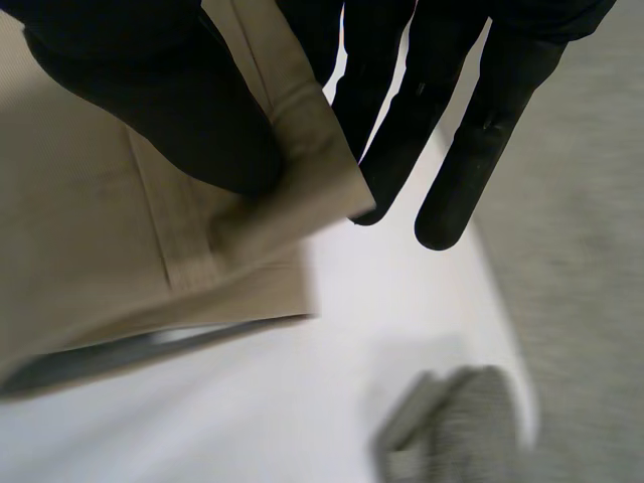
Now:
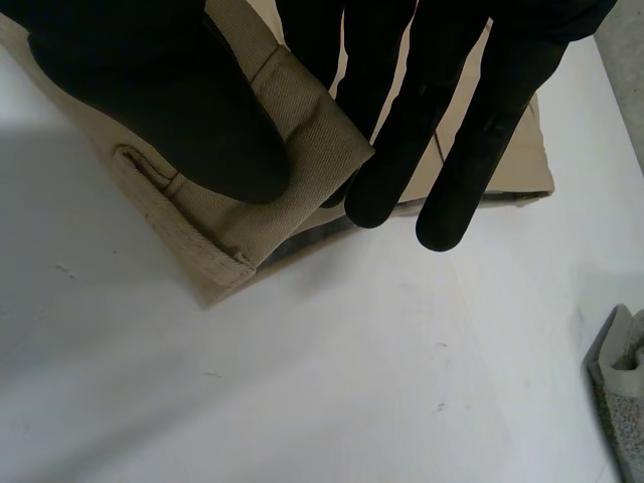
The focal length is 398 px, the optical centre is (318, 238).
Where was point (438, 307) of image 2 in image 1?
[165, 420]
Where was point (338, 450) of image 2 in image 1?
out of view
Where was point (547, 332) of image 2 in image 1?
[327, 418]
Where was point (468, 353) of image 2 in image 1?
[205, 465]
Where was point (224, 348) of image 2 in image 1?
out of view
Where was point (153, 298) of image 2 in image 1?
out of view
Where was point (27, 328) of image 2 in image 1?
out of view
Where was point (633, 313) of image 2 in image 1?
[444, 374]
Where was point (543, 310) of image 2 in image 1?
[324, 395]
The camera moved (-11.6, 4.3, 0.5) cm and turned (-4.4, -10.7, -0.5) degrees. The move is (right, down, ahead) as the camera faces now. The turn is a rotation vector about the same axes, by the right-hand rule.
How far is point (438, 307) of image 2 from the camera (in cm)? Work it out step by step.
Match in image 1: (165, 420)
Lens distortion: small
With the camera's turn undone = (165, 420) rotated by (4.4, 10.7, 0.5) degrees = (247, 375)
Parallax in x = 247 - 438 = -191 px
Pixels from centre = 247 - 318 = -71 px
Depth = (focal length · move right - pixels from centre · move ahead) / parallax = (398 · (-11.6) - (-71) · 0.5) / (-191) = (-4616.8 - (-35.5)) / (-191) = -4581.3 / (-191) = 24.0 cm
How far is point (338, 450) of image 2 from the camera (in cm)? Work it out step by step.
Match in image 1: out of view, so can't triangulate
Depth ≈ 17.6 cm
